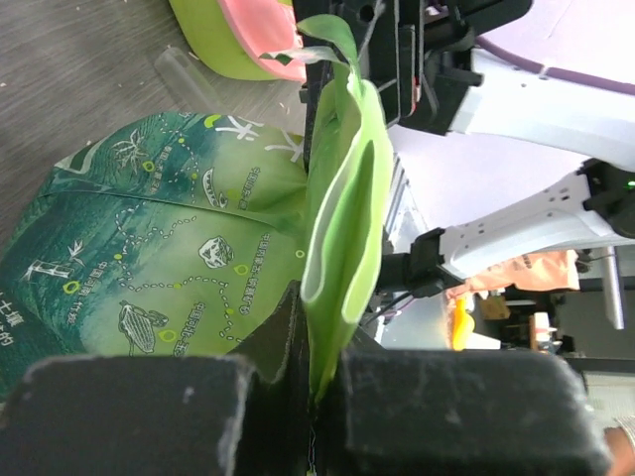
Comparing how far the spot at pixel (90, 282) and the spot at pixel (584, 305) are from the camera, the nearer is the spot at pixel (90, 282).
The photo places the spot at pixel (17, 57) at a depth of 25.2 cm.
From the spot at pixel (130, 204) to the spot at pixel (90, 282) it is 4.2 cm.
